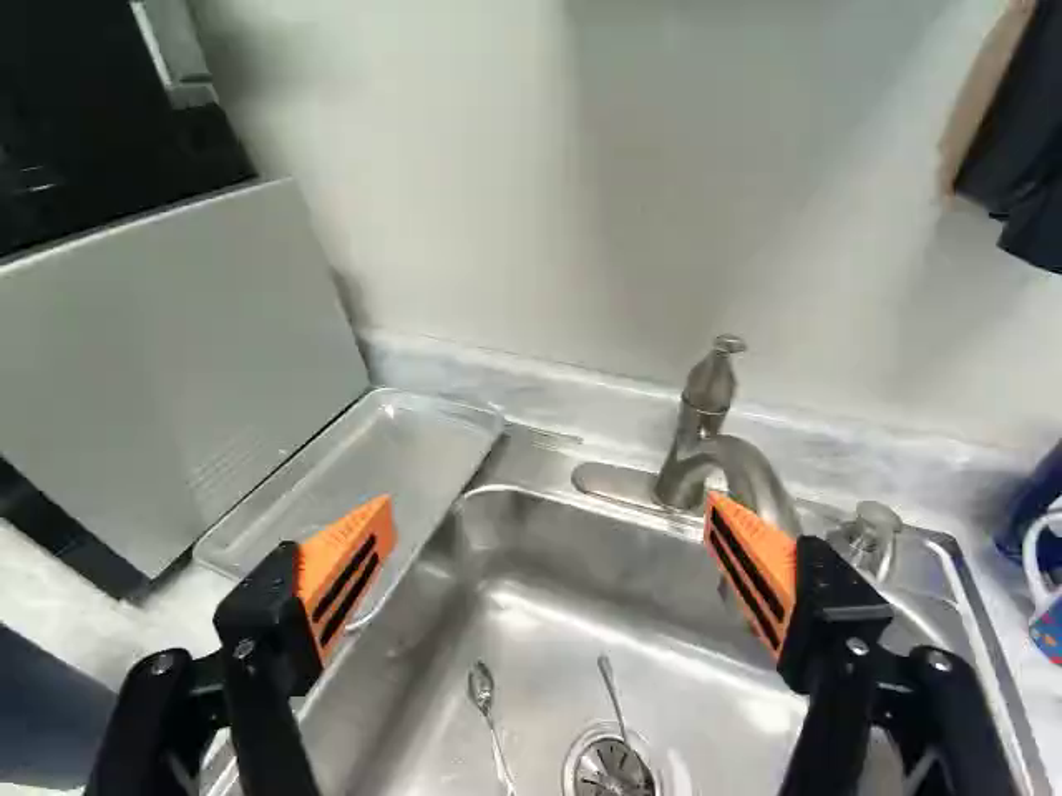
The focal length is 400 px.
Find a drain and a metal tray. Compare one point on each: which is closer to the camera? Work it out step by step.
Drain: at (603, 766), depth ≈ 47.7 cm
Metal tray: at (407, 446), depth ≈ 57.5 cm
Compare the depths: 47.7 < 57.5
Answer: drain
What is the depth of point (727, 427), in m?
0.503
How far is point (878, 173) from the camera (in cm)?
32.9
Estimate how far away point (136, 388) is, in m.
0.346
